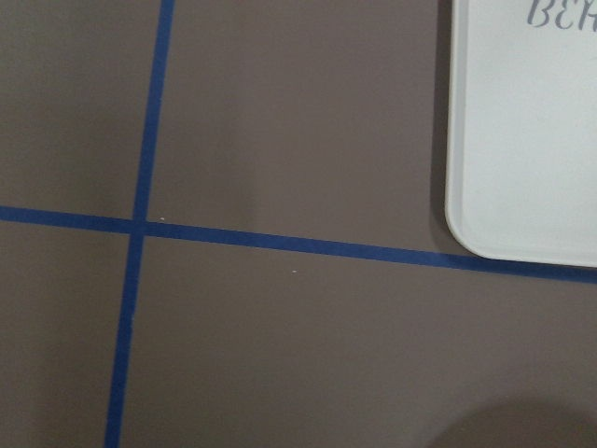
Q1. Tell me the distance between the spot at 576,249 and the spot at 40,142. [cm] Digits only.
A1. 39.6

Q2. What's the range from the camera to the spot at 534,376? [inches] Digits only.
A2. 12.1

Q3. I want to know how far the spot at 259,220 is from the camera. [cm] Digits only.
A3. 31.3

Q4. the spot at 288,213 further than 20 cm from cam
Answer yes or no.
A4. yes

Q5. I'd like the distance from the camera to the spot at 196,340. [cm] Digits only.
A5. 30.2

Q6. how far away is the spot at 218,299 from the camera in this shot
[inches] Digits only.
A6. 12.0

